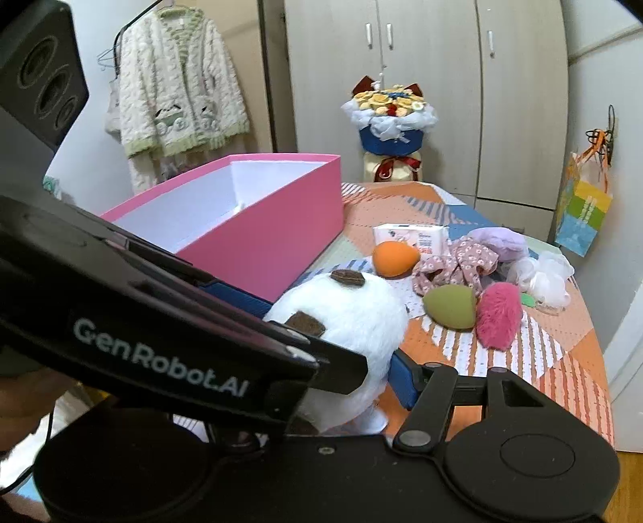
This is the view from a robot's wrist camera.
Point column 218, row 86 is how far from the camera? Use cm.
100 cm
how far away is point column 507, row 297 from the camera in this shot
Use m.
0.22 m
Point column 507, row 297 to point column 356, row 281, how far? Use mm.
167 mm
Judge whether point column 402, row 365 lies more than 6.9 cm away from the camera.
yes
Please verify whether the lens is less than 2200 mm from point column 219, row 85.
yes
